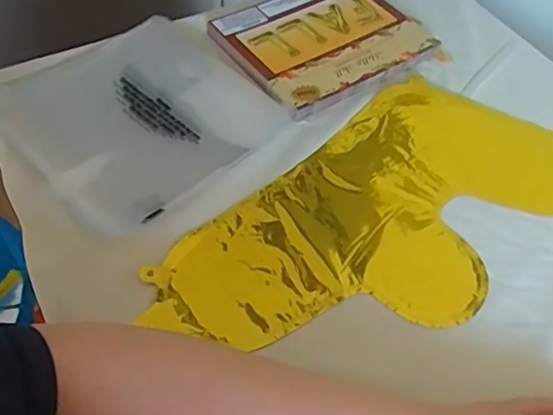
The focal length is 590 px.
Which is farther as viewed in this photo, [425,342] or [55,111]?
[55,111]

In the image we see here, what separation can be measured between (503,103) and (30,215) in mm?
478

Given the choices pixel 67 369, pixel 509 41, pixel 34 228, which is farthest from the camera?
pixel 509 41

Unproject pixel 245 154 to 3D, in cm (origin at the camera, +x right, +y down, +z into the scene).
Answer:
(-2.8, -4.8, 53.7)

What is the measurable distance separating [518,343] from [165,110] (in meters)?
0.368

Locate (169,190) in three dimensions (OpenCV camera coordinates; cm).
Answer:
(-9.3, -1.5, 50.5)

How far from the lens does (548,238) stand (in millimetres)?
514

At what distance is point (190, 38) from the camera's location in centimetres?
64.1

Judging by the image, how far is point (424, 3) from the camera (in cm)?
75.1

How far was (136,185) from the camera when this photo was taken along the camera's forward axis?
0.499 meters

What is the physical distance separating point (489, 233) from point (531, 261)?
40 millimetres

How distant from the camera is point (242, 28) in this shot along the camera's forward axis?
642mm

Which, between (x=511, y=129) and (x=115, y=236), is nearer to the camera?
(x=115, y=236)

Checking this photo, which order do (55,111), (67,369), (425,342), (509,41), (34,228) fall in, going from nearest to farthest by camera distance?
1. (67,369)
2. (425,342)
3. (34,228)
4. (55,111)
5. (509,41)

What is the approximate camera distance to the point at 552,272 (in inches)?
19.32

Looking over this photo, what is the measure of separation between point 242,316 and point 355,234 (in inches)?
4.85

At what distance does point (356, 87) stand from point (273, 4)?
0.157 metres

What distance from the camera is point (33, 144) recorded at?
52.2cm

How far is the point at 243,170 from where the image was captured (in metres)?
0.527

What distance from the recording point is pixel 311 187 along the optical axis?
1.716 ft

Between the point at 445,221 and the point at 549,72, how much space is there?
265 mm

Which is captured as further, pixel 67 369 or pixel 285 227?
pixel 285 227

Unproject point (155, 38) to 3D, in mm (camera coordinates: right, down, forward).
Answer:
(-132, -184, 635)
